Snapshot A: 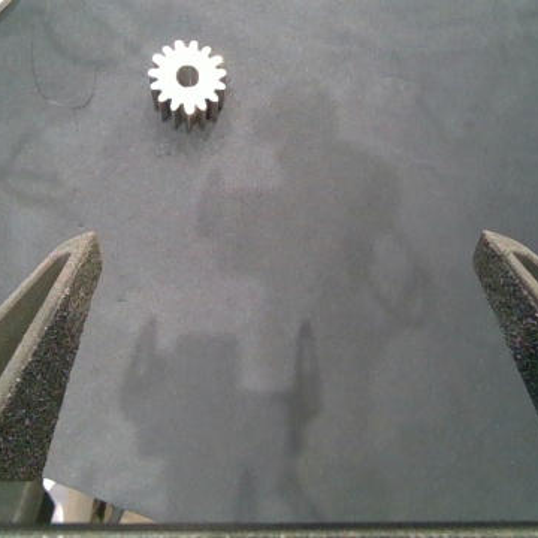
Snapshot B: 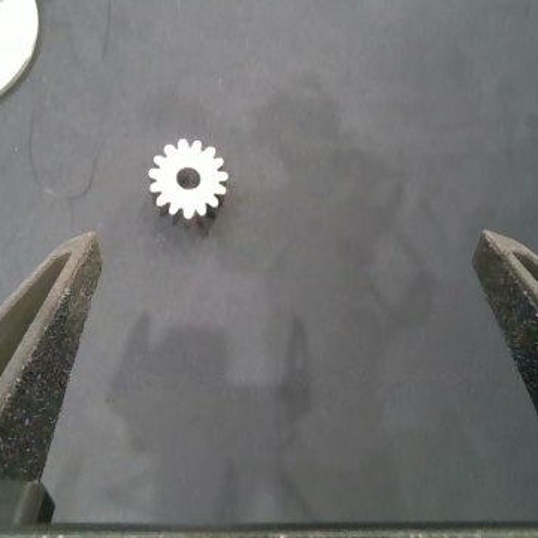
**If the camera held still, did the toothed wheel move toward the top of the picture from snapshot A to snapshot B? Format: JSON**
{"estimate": "no"}

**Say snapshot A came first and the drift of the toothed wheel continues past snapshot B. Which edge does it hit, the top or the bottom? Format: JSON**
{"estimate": "the bottom"}

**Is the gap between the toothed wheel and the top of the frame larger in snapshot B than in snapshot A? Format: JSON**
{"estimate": "yes"}

